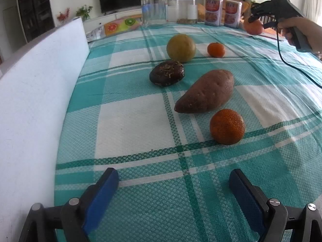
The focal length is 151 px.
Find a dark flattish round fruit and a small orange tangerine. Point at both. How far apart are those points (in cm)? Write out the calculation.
Dark flattish round fruit: pixel (167, 72), depth ≈ 17.5 cm
Small orange tangerine: pixel (216, 50), depth ≈ 24.1 cm
Gap in the image plane ≈ 11.6 cm
Depth gap = 24.1 − 17.5 = 6.6 cm
Distance = √(gap in the image plane² + depth gap²) = √(11.6² + 6.6²) = 13.3 cm
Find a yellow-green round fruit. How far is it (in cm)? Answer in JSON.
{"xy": [181, 48], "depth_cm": 21.0}
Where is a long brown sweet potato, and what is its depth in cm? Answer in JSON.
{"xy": [205, 92], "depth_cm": 13.5}
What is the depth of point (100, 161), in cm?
12.3
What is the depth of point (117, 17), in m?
1.917
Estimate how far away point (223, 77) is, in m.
0.143
